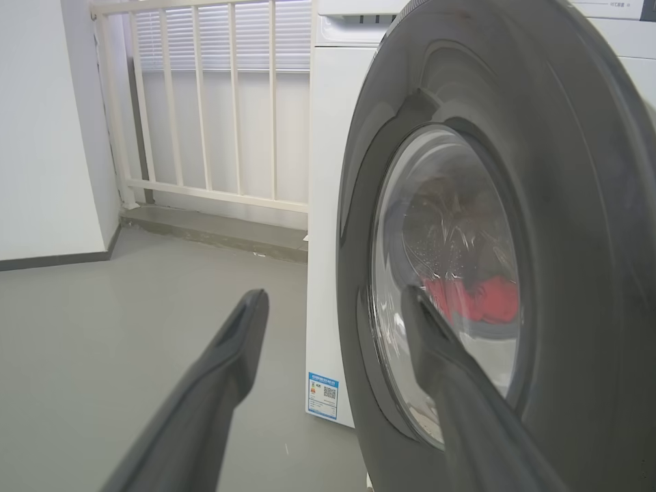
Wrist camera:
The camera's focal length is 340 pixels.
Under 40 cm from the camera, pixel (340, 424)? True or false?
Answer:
False
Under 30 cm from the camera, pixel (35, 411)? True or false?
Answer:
False
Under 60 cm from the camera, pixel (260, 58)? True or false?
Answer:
False
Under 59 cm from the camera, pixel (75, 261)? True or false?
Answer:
False
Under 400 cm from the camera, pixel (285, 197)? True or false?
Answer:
True
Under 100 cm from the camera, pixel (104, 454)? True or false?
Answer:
True
